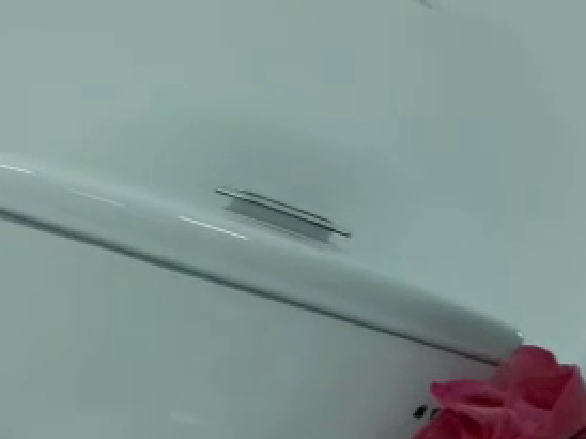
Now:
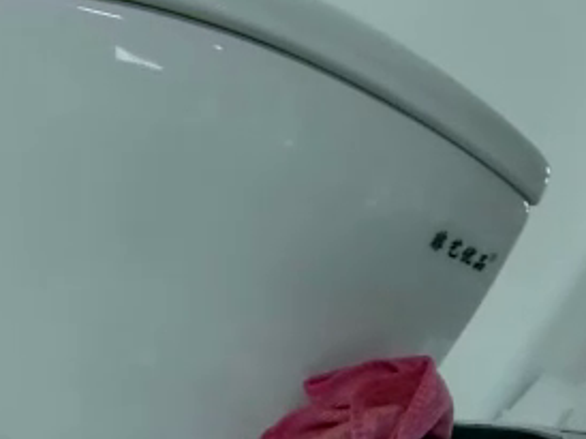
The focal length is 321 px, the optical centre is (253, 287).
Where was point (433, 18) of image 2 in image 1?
[438, 146]
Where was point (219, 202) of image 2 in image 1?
[251, 402]
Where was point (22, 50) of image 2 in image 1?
[107, 296]
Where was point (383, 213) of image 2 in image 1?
[371, 400]
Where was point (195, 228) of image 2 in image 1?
[235, 417]
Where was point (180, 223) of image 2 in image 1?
[224, 414]
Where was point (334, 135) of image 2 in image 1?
[333, 357]
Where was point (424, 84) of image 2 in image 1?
[404, 311]
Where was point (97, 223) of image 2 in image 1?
[166, 412]
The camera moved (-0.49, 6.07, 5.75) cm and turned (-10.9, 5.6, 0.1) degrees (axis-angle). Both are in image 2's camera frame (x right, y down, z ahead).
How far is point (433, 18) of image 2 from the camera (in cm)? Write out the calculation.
In image 1: (438, 146)
Lens distortion: too large to triangulate
Estimated depth ≈ 26.3 cm
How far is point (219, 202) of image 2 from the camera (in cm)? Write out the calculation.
In image 1: (251, 402)
Lens distortion: small
Corrected for the turn = (251, 402) rotated by (10.9, -5.6, -0.1) degrees = (220, 337)
Shift in y = 337 - 202 = 135 px
Pixels from centre = 337 - 287 = 50 px
Depth = (focal length · move down - pixels from centre · move ahead) / shift = (321 · 6.07 - 50 · 5.75) / 135 = (1948.47 - 287.5) / 135 = 1660.97 / 135 = 12.3 cm
